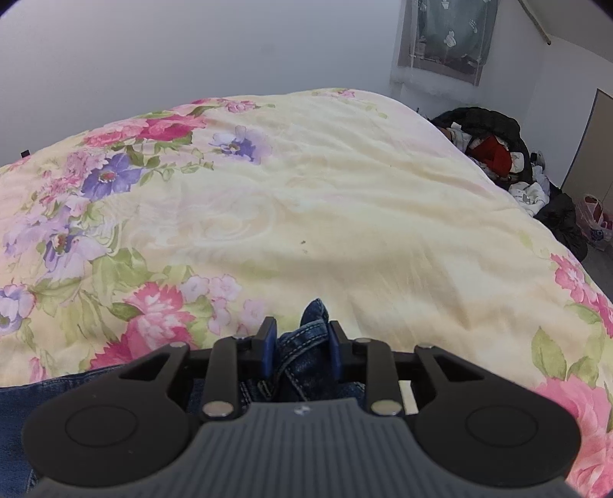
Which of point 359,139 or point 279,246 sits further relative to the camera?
point 359,139

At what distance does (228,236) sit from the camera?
0.729 feet

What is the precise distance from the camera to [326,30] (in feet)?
3.869

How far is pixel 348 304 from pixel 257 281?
6.5 centimetres

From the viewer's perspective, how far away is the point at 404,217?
0.250 metres

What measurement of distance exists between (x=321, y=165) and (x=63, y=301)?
300mm

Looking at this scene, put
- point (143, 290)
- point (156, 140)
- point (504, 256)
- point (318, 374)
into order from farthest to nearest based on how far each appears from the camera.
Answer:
1. point (156, 140)
2. point (504, 256)
3. point (143, 290)
4. point (318, 374)

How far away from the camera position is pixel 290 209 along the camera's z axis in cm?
24.1

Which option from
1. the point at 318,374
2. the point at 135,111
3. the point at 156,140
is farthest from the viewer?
the point at 135,111

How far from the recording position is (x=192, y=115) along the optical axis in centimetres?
44.7

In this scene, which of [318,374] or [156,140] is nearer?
[318,374]

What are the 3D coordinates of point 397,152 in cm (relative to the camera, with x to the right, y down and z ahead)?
(12.7, -14.1, 35.2)

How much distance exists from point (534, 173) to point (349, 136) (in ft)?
6.977

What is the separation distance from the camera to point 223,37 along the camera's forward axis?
1.096 meters

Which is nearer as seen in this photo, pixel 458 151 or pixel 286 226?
pixel 286 226

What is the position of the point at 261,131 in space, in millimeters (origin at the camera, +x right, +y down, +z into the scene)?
(-58, -180, 381)

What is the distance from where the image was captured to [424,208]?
26.8cm

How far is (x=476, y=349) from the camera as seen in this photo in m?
0.163

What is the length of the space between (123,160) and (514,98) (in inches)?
101.65

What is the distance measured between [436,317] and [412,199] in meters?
0.142

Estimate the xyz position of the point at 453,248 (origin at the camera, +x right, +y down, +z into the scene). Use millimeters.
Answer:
(128, -9, 219)

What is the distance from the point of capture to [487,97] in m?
1.586

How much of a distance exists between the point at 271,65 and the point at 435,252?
58.68 inches
